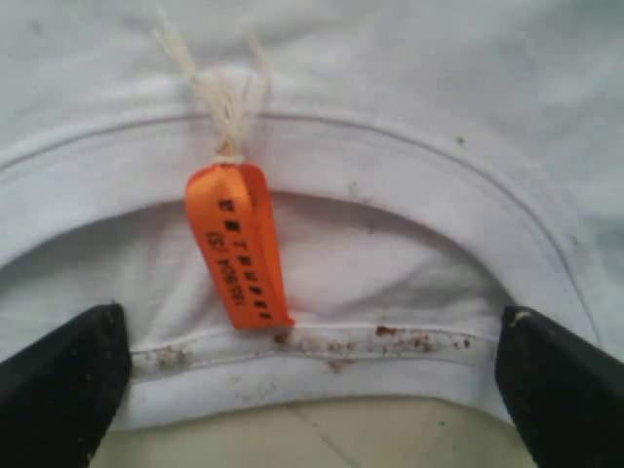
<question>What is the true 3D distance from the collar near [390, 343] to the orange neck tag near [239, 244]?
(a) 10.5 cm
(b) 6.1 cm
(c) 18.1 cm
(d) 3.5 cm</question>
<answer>b</answer>
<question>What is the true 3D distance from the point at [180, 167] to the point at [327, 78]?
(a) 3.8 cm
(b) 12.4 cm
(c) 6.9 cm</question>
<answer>a</answer>
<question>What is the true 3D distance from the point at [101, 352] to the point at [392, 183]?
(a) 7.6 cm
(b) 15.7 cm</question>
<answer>a</answer>
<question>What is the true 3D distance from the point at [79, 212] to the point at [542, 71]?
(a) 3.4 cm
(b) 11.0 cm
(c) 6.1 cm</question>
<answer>b</answer>
